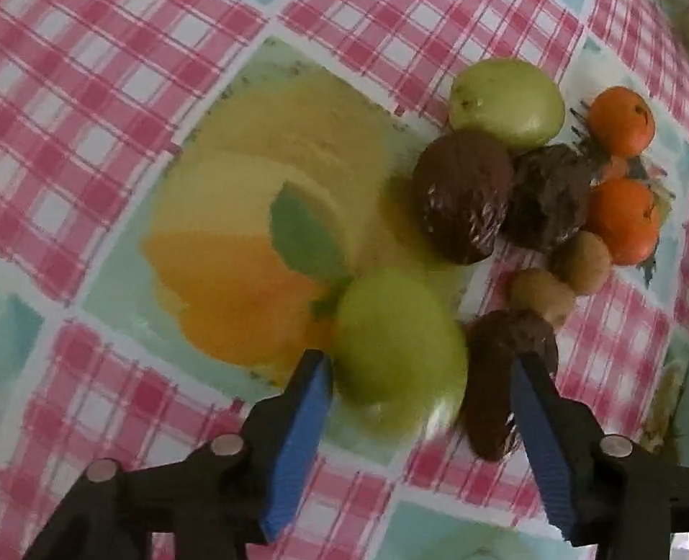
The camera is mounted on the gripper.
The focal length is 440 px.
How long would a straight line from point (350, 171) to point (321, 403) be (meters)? Close to 0.081 meters.
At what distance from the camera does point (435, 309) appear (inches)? Looks like 4.9 inches.
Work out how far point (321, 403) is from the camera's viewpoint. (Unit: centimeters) Somewhere near 10.9 centimeters.
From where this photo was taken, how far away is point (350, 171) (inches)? Looks like 5.9 inches.
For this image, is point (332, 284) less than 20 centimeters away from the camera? yes
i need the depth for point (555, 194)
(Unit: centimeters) Depth: 14.0 centimeters.
